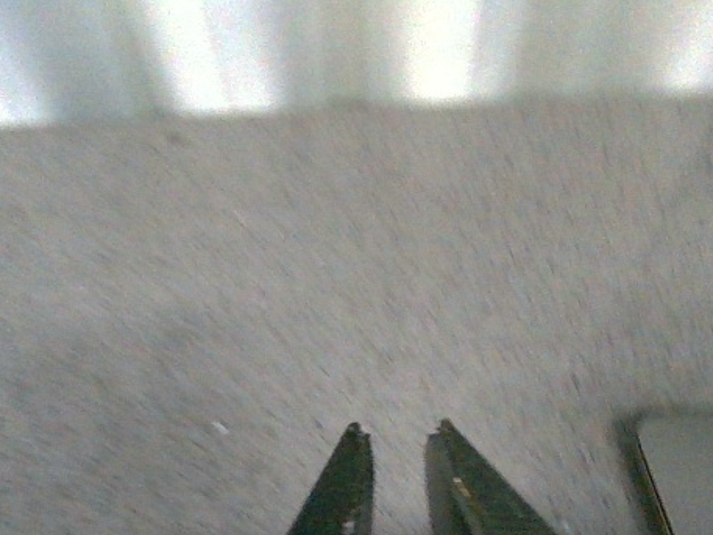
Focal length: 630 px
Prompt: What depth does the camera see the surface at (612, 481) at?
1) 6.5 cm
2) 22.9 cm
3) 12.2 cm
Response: 2

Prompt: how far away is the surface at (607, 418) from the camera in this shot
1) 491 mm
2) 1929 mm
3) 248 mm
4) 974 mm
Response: 3

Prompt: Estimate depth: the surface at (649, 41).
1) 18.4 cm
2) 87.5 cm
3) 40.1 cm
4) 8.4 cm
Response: 3

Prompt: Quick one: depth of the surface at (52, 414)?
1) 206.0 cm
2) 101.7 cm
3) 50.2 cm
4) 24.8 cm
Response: 4

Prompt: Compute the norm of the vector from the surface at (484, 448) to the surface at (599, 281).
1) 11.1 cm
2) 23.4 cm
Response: 1

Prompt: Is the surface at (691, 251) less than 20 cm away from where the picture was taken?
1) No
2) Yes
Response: 1

